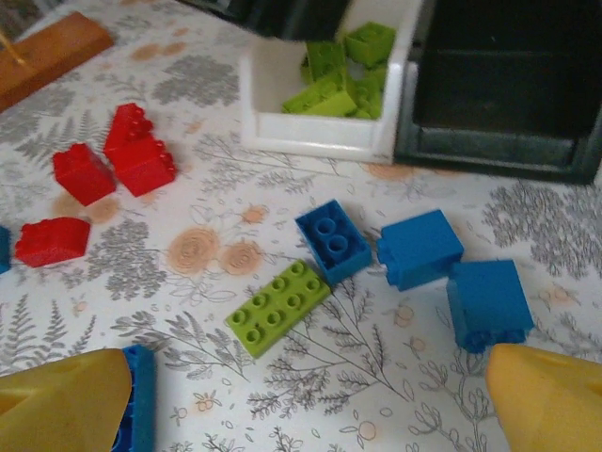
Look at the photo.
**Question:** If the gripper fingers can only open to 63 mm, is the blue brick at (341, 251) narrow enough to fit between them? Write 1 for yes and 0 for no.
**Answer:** 1

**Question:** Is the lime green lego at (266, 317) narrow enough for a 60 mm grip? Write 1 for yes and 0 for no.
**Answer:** 1

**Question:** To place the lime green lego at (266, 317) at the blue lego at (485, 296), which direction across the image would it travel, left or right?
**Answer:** right

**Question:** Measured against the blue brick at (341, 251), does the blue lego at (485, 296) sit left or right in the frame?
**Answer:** right

